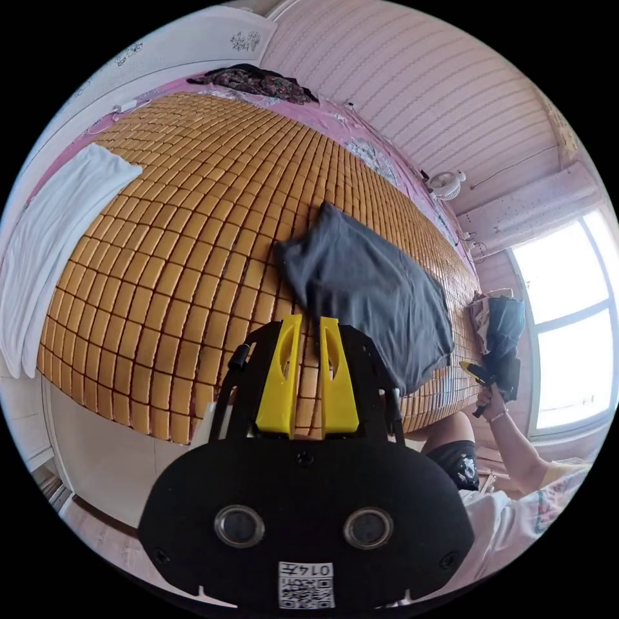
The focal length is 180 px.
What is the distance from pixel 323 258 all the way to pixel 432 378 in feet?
1.292

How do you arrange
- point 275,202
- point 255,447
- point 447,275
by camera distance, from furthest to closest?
point 447,275, point 275,202, point 255,447

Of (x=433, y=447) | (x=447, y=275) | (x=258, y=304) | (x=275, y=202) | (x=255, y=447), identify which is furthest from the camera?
(x=447, y=275)

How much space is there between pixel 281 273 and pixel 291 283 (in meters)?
0.020

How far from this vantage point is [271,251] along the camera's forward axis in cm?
23.5

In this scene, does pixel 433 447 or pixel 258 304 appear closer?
pixel 258 304

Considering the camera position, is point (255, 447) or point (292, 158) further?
point (292, 158)

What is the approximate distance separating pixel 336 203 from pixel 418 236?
38.8cm

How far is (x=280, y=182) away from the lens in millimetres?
280

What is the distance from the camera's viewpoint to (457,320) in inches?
22.04

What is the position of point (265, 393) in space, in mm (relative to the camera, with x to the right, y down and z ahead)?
(-20, 33, 71)

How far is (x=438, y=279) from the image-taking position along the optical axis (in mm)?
547

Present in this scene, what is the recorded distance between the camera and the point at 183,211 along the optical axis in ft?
0.599

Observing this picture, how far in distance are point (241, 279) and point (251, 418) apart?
182 millimetres

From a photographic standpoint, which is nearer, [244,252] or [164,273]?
[164,273]

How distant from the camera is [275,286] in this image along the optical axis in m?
0.230

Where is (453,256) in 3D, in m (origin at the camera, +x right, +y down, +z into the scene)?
(0.752, -0.316, 0.767)

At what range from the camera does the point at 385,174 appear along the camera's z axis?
1.921ft

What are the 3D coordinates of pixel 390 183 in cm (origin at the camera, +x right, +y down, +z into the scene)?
(31.1, -52.8, 57.4)

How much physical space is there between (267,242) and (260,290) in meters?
0.072

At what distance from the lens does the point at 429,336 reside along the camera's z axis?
15.85 inches

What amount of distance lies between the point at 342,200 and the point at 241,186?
0.217m

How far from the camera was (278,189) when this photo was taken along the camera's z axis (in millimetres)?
273
